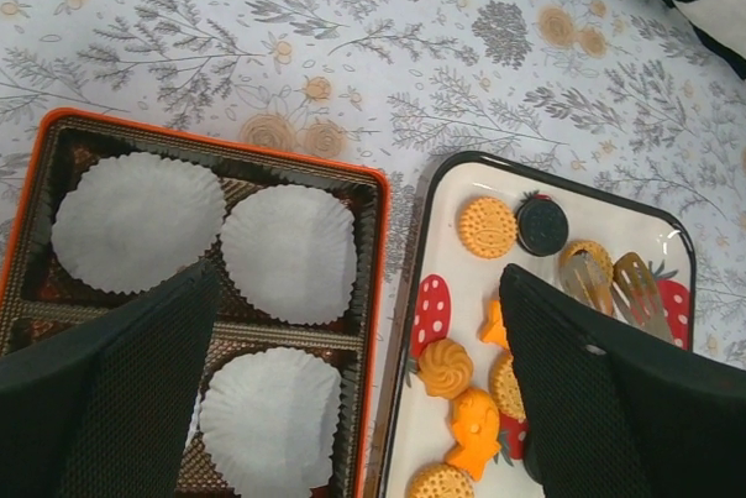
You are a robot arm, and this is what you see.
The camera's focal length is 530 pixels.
Query: To get closer to the golden cookie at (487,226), which way should the gripper slide sideways in the camera's view, left or right?
Result: right
Query: Is 'go left' good advice for getting the gripper to the golden cookie, judging by the camera view?
Result: no
